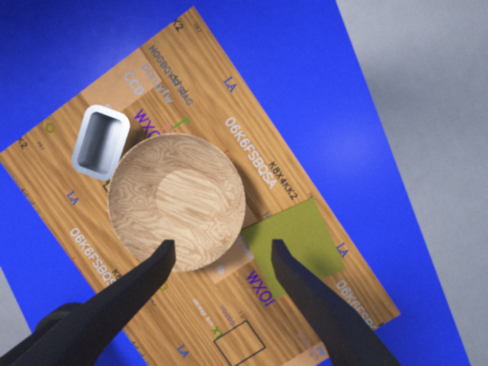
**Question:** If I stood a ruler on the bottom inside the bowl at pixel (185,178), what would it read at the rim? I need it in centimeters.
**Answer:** 3.6

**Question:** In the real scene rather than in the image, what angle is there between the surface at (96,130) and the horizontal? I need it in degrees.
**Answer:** 90

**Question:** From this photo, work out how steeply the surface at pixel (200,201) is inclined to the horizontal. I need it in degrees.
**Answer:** 0

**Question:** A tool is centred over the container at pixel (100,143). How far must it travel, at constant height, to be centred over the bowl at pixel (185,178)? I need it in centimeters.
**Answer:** 11.5

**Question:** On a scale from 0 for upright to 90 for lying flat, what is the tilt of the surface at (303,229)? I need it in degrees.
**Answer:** 90

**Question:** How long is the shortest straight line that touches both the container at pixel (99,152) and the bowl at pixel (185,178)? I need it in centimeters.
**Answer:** 0.9

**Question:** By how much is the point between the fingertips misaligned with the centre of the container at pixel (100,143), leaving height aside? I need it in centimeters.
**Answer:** 18.3

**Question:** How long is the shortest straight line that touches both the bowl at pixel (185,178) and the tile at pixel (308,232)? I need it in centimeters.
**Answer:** 2.4

